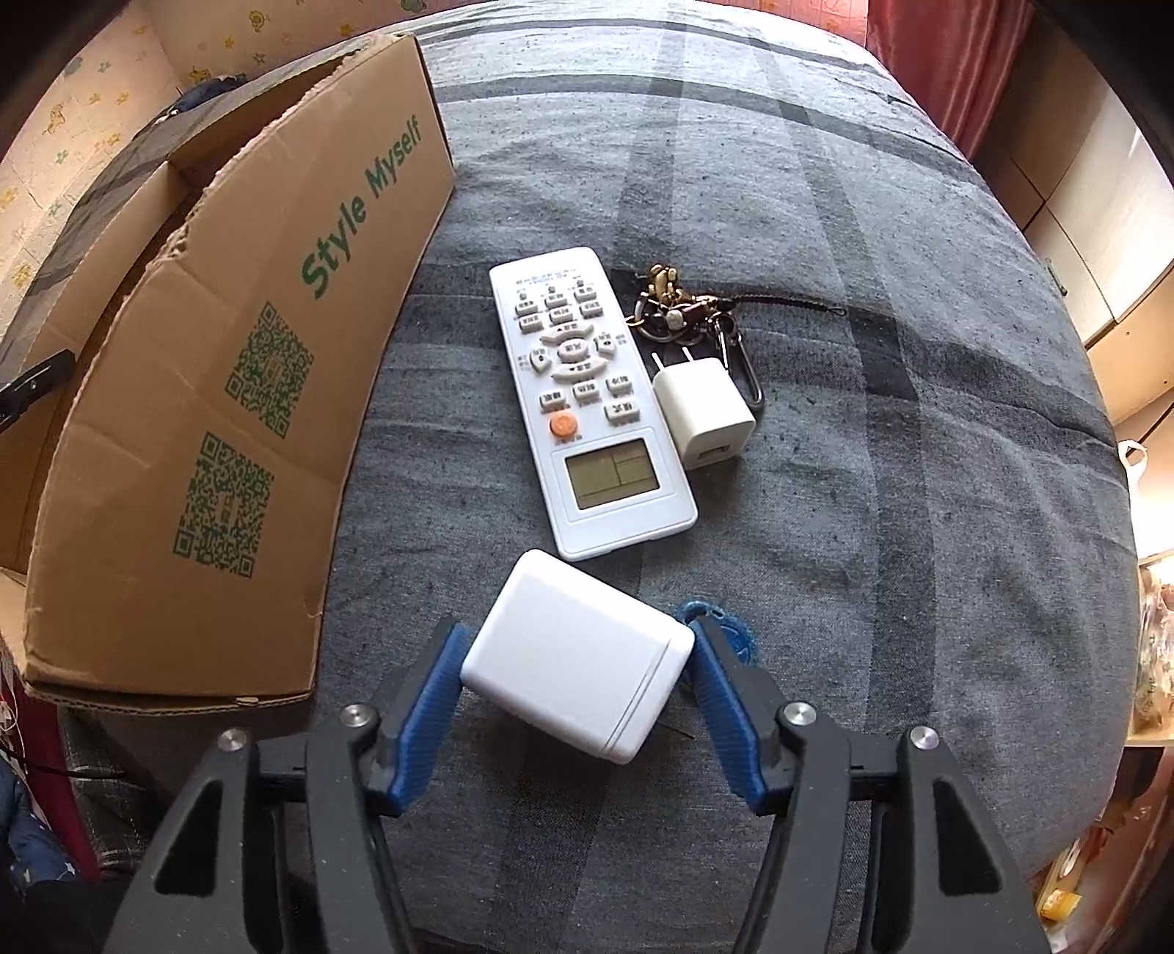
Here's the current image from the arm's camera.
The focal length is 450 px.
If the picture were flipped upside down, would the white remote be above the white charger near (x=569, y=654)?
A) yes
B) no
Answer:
B
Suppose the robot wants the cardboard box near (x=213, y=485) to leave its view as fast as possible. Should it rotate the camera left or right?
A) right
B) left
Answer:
A
